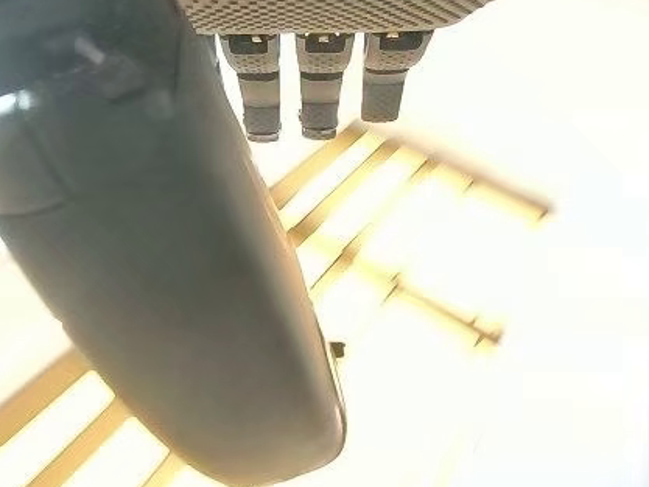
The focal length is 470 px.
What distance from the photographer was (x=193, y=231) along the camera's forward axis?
5.4cm

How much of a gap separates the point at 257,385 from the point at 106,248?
0.03m

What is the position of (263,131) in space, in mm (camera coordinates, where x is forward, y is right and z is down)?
(157, -21, -38)

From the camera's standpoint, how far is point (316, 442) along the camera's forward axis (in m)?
0.09

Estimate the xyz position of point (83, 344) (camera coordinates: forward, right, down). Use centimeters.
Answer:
(6.1, -3.2, 1.3)

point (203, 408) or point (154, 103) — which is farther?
point (203, 408)

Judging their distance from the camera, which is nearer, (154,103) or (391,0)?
(154,103)

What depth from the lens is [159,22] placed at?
4.8 cm

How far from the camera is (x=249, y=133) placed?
0.509ft

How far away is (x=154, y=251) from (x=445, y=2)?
0.06 meters

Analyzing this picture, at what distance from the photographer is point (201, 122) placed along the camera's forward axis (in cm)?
5.1

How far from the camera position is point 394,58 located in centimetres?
13.8

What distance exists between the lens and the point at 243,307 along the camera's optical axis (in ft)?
0.21

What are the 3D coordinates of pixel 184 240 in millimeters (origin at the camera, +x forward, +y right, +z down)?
(55, -17, 0)

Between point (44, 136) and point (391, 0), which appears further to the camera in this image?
point (391, 0)

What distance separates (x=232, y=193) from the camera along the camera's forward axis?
0.06m

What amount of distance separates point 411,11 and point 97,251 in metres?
0.07

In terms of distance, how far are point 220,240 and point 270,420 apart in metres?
0.04

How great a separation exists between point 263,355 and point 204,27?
0.06 m

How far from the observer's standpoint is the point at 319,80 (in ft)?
0.51
